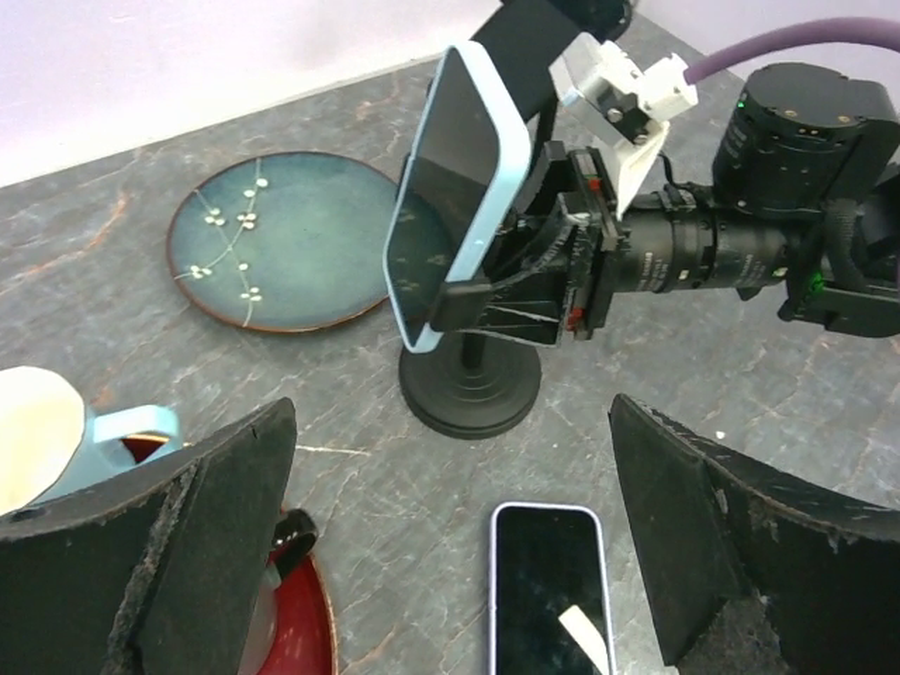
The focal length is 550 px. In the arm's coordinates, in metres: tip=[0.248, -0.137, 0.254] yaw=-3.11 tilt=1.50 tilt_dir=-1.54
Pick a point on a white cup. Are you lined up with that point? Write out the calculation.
White cup: pixel (35, 436)
Going straight down, the gripper lands at: (425, 594)
Offset right in the picture: about -0.198 m
Offset up in the picture: about 0.047 m
Picture right, in the arm's axes = (cos(yaw), sin(yaw)) = (cos(-3.11), sin(-3.11)) = (-1.000, -0.032)
Picture up, in the arm's axes = (-sin(yaw), cos(yaw)) = (0.032, -1.000)
Move = offset right * picture right + offset up * picture up = -0.198 * (-1.000, -0.032) + 0.047 * (0.032, -1.000) = (0.200, -0.041) m
New position = tip + move = (0.248, -0.137) + (0.200, -0.041) = (0.448, -0.178) m
Distance to move = sqrt(0.200^2 + (-0.041)^2) = 0.204 m
Lined up (within 0.02 m)? 0.204 >= 0.02, so no
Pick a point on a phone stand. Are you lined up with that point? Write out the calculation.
Phone stand: pixel (471, 393)
Going straight down, the gripper lands at: (425, 594)
Offset right in the picture: about 0.030 m
Offset up in the picture: about 0.136 m
Picture right, in the arm's axes = (cos(yaw), sin(yaw)) = (cos(-3.11), sin(-3.11)) = (-1.000, -0.032)
Picture up, in the arm's axes = (-sin(yaw), cos(yaw)) = (0.032, -1.000)
Move = offset right * picture right + offset up * picture up = 0.030 * (-1.000, -0.032) + 0.136 * (0.032, -1.000) = (-0.026, -0.137) m
New position = tip + move = (0.248, -0.137) + (-0.026, -0.137) = (0.222, -0.274) m
Distance to move = sqrt((-0.026)^2 + (-0.137)^2) = 0.139 m
Lined up (within 0.02 m)? 0.139 >= 0.02, so no
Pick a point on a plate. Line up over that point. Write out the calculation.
Plate: pixel (274, 239)
Going straight down, the gripper lands at: (425, 594)
Offset right in the picture: about -0.143 m
Offset up in the picture: about 0.287 m
Picture right, in the arm's axes = (cos(yaw), sin(yaw)) = (cos(-3.11), sin(-3.11)) = (-1.000, -0.032)
Picture up, in the arm's axes = (-sin(yaw), cos(yaw)) = (0.032, -1.000)
Move = offset right * picture right + offset up * picture up = -0.143 * (-1.000, -0.032) + 0.287 * (0.032, -1.000) = (0.152, -0.282) m
New position = tip + move = (0.248, -0.137) + (0.152, -0.282) = (0.400, -0.419) m
Distance to move = sqrt(0.152^2 + (-0.282)^2) = 0.320 m
Already lined up (within 0.02 m)? 0.320 >= 0.02, so no
